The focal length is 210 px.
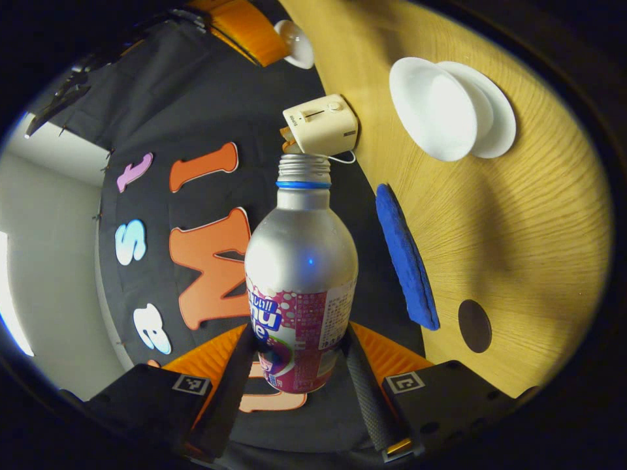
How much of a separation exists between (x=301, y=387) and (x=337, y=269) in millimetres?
99

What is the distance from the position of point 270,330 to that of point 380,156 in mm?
353

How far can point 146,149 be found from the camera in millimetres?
577

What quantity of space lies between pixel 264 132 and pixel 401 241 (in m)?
0.542

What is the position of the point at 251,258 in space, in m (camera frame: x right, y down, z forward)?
(-0.028, 0.012, 0.091)

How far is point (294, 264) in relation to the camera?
82mm

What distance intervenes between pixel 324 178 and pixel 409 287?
12.51 inches

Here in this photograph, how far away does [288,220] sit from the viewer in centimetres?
8.9

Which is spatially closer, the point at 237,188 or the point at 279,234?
the point at 279,234

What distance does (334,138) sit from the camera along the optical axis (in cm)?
37.0

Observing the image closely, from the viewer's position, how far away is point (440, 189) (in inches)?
7.47

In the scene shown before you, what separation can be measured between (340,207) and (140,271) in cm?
63.9

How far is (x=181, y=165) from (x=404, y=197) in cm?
66.5

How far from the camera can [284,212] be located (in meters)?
0.091

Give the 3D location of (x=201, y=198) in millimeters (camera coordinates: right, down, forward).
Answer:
(-317, -120, 527)

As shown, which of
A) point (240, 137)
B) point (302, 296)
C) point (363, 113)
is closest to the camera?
point (302, 296)

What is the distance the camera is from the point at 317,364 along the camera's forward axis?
3.94 inches

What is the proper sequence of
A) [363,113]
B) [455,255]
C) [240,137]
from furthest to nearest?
[240,137] > [363,113] > [455,255]

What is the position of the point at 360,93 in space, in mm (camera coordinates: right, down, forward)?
(83, -259, 259)

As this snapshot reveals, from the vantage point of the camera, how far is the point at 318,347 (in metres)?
0.095

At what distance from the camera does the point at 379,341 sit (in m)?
0.101

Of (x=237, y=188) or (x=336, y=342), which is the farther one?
(x=237, y=188)

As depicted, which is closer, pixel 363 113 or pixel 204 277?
pixel 363 113
